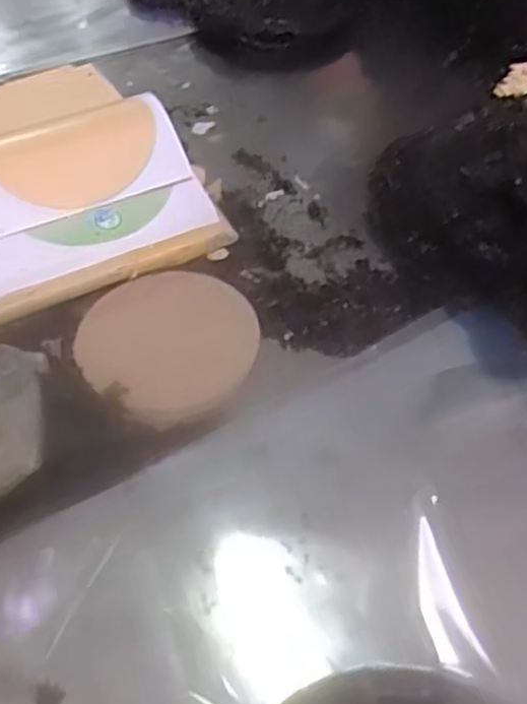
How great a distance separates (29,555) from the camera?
17.31 inches

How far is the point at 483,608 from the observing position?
43.1 centimetres

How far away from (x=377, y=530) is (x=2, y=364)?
0.28 m

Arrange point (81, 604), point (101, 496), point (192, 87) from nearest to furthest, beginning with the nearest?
point (81, 604), point (101, 496), point (192, 87)

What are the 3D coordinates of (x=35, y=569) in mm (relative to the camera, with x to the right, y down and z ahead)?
(-135, 128, 436)

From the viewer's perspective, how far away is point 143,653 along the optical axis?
0.41 m

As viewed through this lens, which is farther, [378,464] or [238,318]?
[238,318]

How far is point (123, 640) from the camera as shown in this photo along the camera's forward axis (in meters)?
0.41

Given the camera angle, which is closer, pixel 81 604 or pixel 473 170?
pixel 81 604

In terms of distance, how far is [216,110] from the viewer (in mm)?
775

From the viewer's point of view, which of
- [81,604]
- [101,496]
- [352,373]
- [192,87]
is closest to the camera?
[81,604]

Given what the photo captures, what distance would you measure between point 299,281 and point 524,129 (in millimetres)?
227

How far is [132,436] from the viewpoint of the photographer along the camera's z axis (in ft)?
1.64

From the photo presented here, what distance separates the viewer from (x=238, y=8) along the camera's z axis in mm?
853

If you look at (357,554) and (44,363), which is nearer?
(357,554)

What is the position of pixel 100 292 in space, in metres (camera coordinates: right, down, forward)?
(-0.134, -0.049, 0.585)

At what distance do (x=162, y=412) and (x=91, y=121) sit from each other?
0.925 feet

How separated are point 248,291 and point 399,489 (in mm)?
207

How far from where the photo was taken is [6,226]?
1.894 feet

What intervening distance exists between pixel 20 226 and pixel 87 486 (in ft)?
0.77

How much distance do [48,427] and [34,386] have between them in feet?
0.12

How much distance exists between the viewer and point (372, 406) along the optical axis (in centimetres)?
51.6

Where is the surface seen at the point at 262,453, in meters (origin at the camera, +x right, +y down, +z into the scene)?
(-0.001, 0.068, 0.499)
